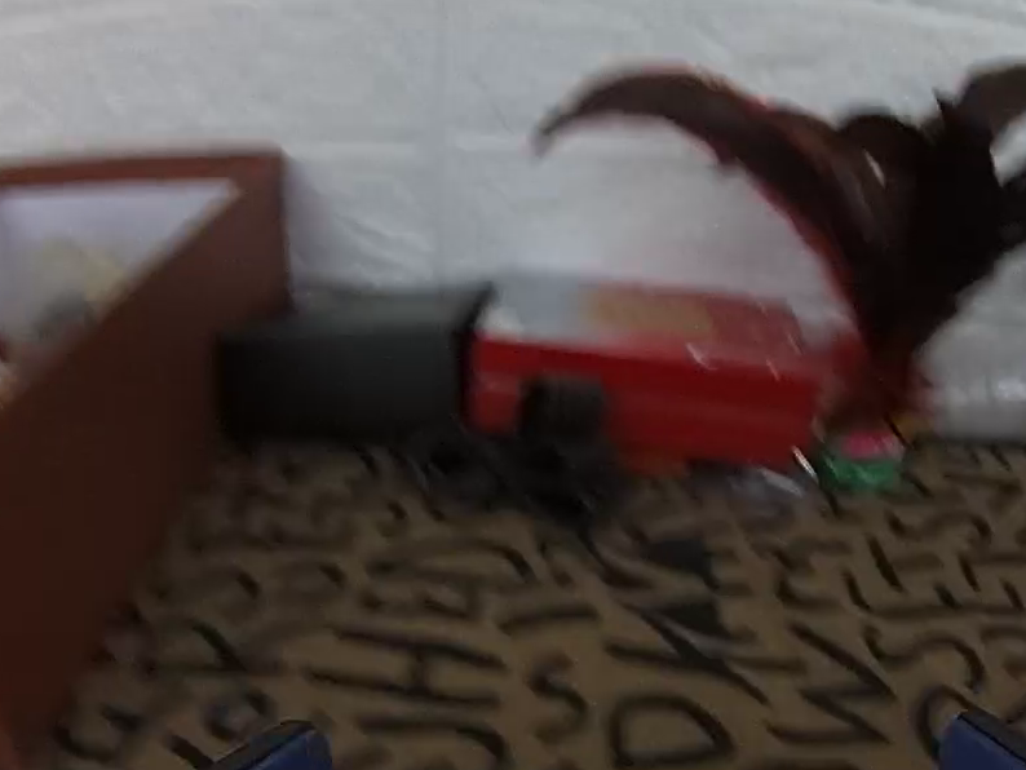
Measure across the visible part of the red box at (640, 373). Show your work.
True size ≈ 13.7 cm
Edge pixels: (471, 357), (825, 392)
Apparent size = √((825 - 471)² + (392 - 357)²) = 356 px
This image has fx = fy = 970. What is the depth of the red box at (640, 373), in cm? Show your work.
Distance = focal length × true size / apparent size = 970 × 13.7 / 356 = 37.3 cm
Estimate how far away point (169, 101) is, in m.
0.398
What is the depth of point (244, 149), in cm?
40.9
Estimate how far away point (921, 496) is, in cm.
39.4
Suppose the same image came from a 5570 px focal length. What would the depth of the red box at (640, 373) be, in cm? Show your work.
Distance = focal length × true size / apparent size = 5570 × 13.7 / 356 = 214.4 cm
